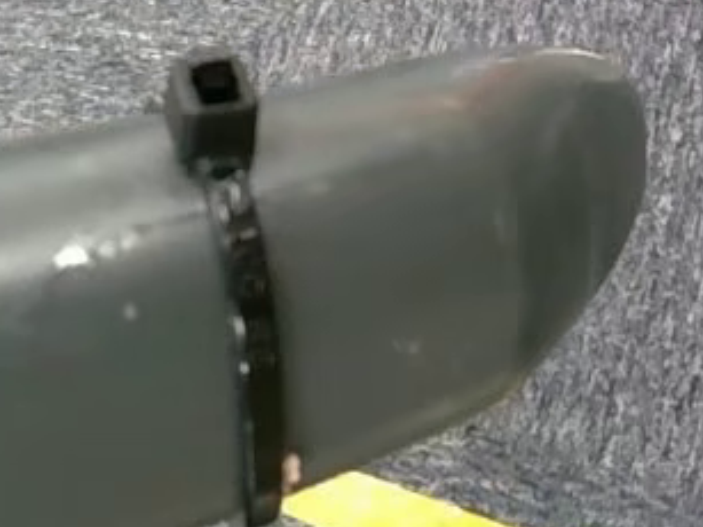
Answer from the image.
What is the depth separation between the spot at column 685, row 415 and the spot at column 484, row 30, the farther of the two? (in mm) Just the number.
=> 106
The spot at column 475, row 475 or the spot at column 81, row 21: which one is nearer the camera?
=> spot at column 475, row 475
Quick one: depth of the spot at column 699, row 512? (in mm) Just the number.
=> 567
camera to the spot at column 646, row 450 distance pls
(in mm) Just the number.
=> 584
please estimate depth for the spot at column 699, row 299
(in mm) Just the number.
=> 591
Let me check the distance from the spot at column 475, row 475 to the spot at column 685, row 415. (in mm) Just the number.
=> 124
